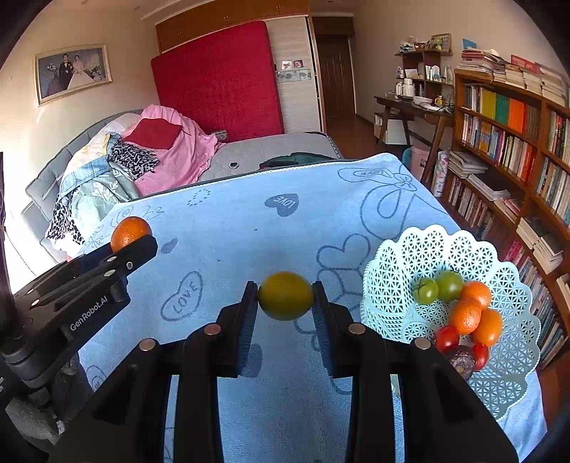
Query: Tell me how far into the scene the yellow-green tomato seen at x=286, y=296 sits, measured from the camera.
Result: 10.7 cm
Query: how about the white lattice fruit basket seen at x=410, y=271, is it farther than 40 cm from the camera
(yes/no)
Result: no
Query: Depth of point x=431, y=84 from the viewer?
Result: 132.9 cm
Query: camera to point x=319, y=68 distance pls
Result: 253.2 cm
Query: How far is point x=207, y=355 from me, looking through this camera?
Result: 6.3 cm
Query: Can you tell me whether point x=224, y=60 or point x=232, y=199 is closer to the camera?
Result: point x=232, y=199
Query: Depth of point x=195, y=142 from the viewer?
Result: 174.1 cm
